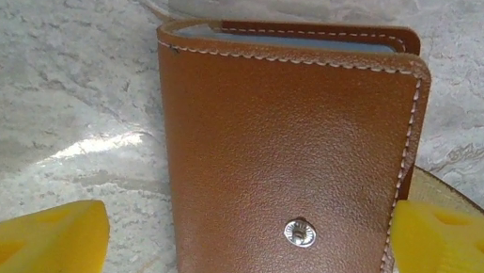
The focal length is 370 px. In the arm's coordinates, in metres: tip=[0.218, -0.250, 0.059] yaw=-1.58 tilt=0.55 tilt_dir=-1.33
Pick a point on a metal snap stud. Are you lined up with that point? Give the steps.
Metal snap stud: at (298, 232)
Spot straight below the gripper: (223, 191)
Error right in the image ≈ 0.016 m
Error up in the image ≈ -0.010 m
Image right, in the arm's axes = (cos(yaw), sin(yaw)) = (cos(-1.58), sin(-1.58)) = (-0.009, -1.000)
Image up, in the arm's axes = (-sin(yaw), cos(yaw)) = (1.000, -0.009)
Move = error right × image right + error up × image up = 0.016 × (-0.009, -1.000) + (-0.010) × (1.000, -0.009) = (-0.010, -0.016) m
Goal = tip + move = (0.218, -0.250) + (-0.010, -0.016) = (0.208, -0.266) m
Distance to move = √((-0.010)² + (-0.016)²) = 0.019 m
Lined up (within 0.02 m)? 0.019 < 0.02, so yes
